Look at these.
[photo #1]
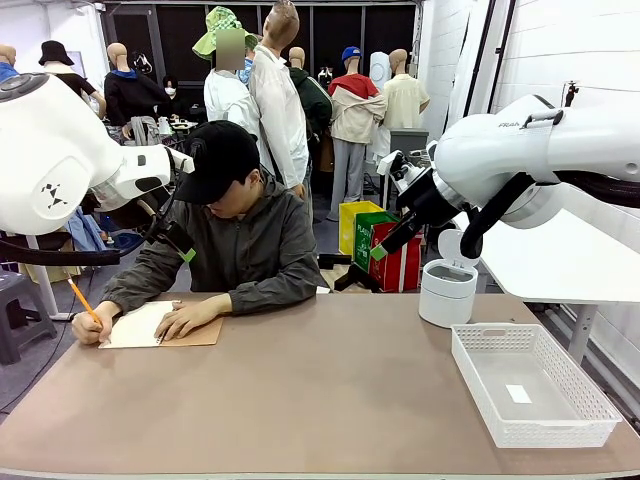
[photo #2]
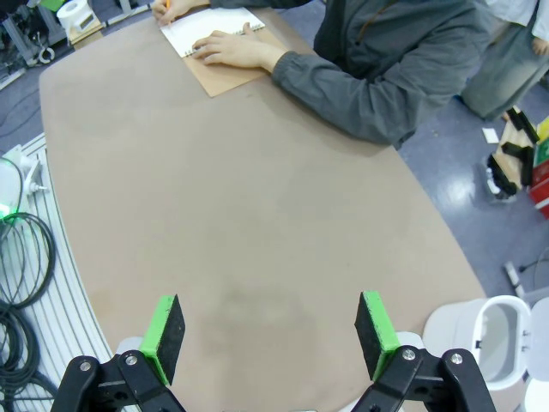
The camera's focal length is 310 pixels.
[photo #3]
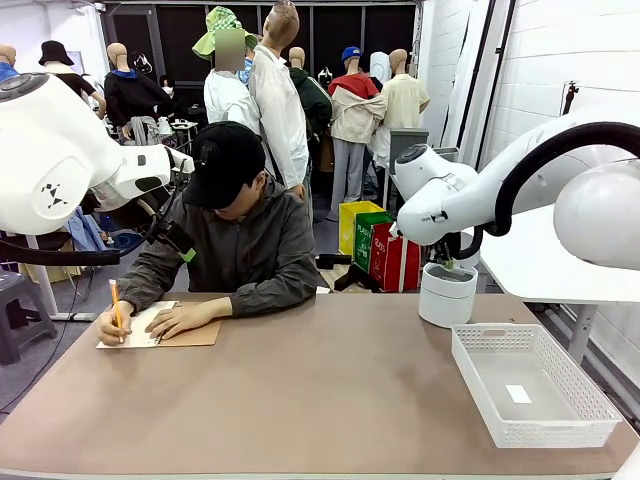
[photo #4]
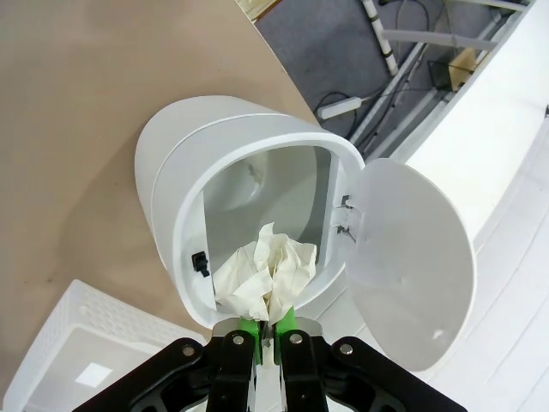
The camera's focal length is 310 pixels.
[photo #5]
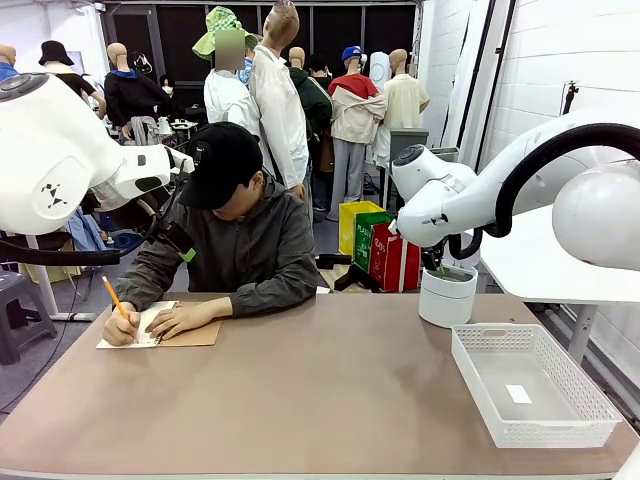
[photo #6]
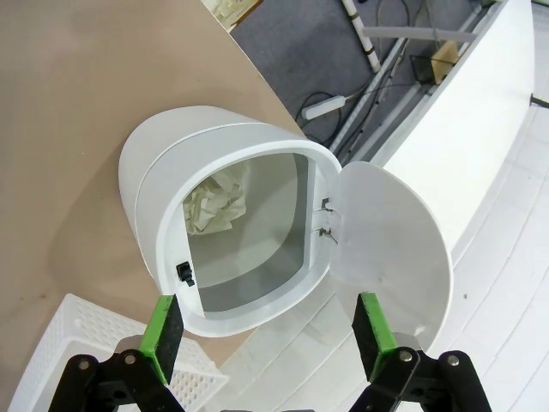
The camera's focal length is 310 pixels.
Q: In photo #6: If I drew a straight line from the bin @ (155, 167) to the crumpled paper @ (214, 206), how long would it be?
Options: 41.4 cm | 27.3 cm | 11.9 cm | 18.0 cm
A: 11.9 cm
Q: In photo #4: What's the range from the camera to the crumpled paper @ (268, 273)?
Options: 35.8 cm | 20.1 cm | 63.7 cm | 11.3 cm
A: 11.3 cm
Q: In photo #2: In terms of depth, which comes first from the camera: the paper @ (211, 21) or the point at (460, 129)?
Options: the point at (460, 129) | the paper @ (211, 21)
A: the paper @ (211, 21)
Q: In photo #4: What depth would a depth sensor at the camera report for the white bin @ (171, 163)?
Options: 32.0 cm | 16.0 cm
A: 16.0 cm
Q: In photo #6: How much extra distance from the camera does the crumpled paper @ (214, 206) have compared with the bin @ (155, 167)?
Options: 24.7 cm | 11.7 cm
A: 11.7 cm
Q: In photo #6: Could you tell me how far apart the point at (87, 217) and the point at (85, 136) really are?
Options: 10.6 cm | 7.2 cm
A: 7.2 cm
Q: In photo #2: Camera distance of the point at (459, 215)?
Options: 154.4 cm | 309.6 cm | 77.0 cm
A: 154.4 cm
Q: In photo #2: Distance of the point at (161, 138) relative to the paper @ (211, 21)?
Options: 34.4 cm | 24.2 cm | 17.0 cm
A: 34.4 cm
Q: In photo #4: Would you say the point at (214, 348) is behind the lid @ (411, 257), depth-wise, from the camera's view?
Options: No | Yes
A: No
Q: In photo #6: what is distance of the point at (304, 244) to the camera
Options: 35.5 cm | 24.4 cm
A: 24.4 cm
